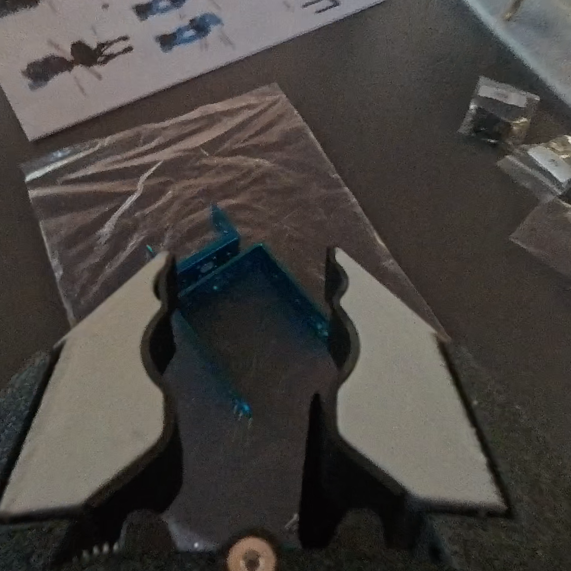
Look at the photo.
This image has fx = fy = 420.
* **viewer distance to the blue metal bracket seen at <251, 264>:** 9 inches
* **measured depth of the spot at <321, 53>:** 12 inches
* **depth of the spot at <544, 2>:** 14 inches
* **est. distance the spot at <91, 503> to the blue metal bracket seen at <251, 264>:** 7 inches
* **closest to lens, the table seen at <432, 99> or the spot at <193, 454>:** the spot at <193, 454>
